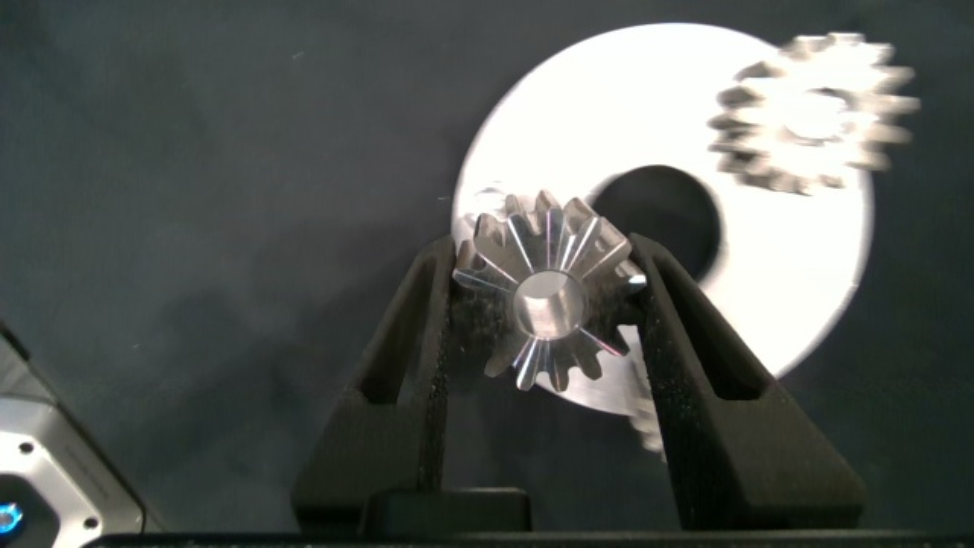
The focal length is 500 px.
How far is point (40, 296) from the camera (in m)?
0.220
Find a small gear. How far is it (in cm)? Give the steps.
Position in the image: (813, 105)
Edges: (807, 37), (821, 184)
Size in the image = sqrt((821 - 807)^2 + (184 - 37)^2) = 148 px
Real size: about 4.0 cm
Distance = focal length * real size / size in the image = 500 * 4.0 / 148 = 13.5 cm
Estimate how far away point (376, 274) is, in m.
0.195
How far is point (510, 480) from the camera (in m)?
0.210
